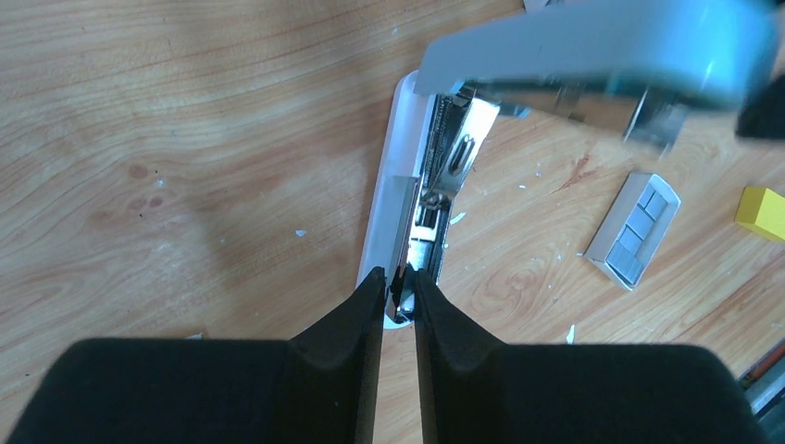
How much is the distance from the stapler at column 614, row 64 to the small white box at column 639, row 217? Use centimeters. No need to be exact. 18
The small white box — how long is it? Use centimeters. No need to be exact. 6
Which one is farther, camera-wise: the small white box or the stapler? small white box
